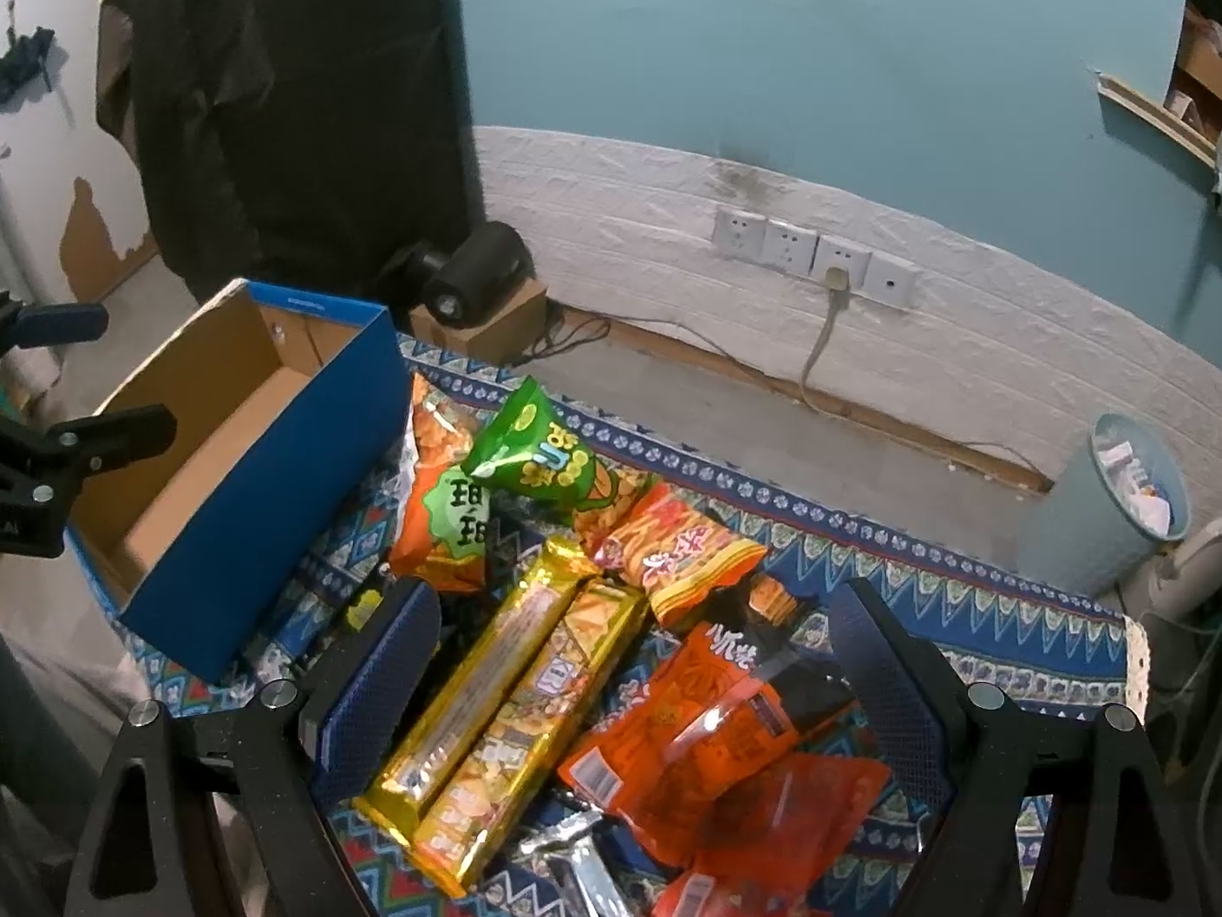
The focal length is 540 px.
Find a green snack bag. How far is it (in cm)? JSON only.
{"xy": [526, 450], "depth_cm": 32.8}
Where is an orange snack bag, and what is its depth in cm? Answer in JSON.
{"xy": [675, 553], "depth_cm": 31.1}
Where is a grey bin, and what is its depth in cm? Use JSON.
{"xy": [1080, 540], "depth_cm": 65.0}
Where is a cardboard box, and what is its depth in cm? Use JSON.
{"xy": [303, 419], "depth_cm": 31.8}
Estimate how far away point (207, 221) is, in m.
0.530
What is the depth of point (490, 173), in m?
0.908
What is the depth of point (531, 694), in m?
0.283
